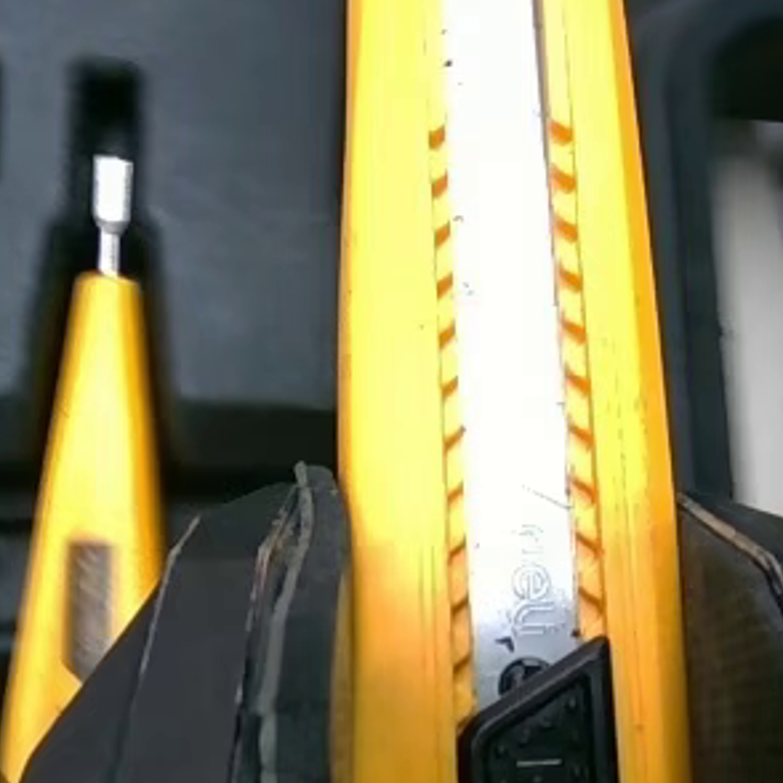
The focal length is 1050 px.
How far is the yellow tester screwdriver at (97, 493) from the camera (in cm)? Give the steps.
True size: about 1.3 cm
Edges: (40, 484), (158, 504)
Size in the image = sqrt((158 - 40)^2 + (504 - 484)^2) = 120 px
Distance = focal length * true size / size in the image = 1050 * 1.3 / 120 = 11.4 cm
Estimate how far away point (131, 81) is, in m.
0.125
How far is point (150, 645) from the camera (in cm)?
6.8
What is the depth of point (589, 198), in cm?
10.4
